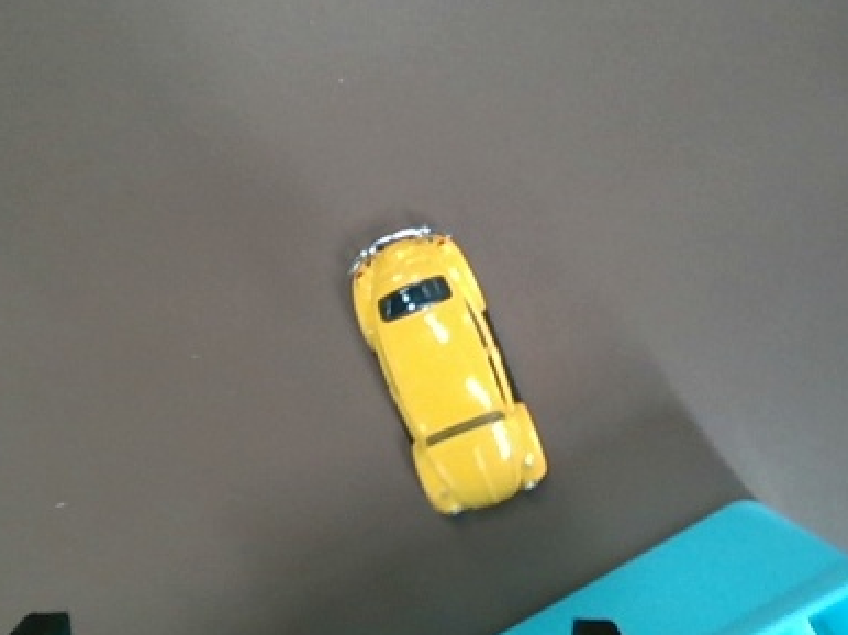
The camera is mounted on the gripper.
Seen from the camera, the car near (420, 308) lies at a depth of 30 centimetres.
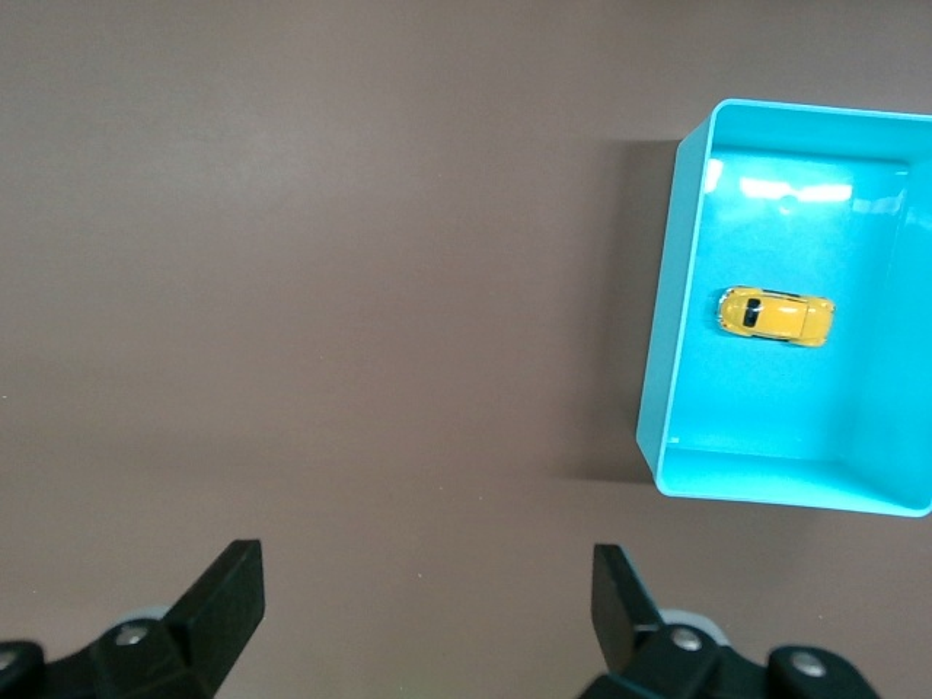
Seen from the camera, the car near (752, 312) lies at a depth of 52 centimetres.
